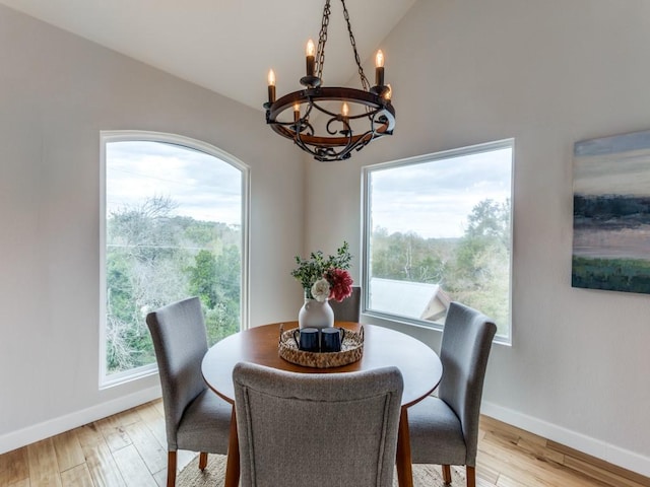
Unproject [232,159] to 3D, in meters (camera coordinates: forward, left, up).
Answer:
(3.07, 0.88, 0.80)

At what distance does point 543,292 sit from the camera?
7.00 ft

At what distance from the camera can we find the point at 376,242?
3156 mm

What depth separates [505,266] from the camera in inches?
92.4

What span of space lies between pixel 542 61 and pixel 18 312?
3685 millimetres

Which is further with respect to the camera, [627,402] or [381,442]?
[627,402]

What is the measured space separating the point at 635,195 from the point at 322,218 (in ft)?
8.13

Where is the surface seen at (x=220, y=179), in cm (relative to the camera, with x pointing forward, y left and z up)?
(306, 99, 61)

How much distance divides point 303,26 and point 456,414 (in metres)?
2.98

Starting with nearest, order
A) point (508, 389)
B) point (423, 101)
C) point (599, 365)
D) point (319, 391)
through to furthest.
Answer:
1. point (319, 391)
2. point (599, 365)
3. point (508, 389)
4. point (423, 101)

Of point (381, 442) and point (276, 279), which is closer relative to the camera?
point (381, 442)

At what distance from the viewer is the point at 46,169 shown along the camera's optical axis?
6.71ft

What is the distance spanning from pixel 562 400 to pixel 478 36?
261 centimetres

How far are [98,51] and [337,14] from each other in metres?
1.81

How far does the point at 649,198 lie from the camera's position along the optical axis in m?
1.74

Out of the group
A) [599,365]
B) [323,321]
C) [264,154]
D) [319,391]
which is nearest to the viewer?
[319,391]

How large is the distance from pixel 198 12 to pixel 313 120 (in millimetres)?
1517

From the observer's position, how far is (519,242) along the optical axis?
87.8 inches

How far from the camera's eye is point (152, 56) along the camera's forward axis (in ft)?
8.02

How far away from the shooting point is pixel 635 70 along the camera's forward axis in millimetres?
1816

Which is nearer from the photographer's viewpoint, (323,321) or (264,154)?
(323,321)

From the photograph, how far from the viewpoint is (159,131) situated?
2.55 m

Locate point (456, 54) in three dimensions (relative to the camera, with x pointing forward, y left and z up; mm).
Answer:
(2531, -1031, 1484)
